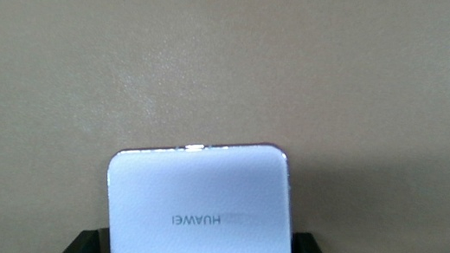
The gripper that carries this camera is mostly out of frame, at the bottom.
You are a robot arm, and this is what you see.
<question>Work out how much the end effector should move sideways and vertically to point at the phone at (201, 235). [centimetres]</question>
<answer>0.2 centimeters to the right and 1.6 centimeters up</answer>
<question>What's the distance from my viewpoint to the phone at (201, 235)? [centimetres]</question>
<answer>about 13.6 centimeters</answer>
